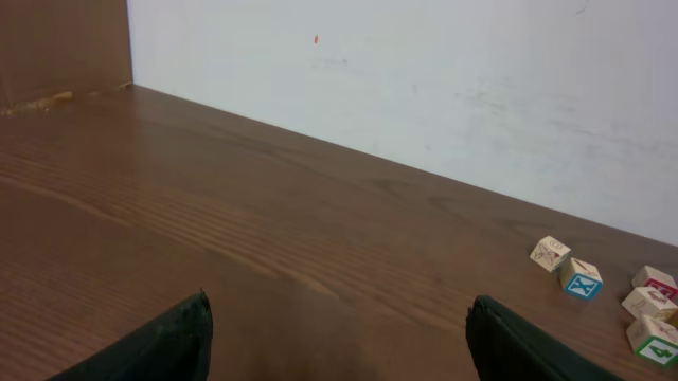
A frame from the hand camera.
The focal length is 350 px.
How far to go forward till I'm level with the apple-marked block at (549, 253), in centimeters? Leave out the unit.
28.1
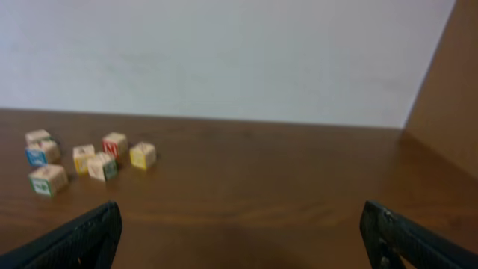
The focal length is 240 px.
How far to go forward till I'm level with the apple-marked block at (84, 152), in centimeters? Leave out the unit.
27.3
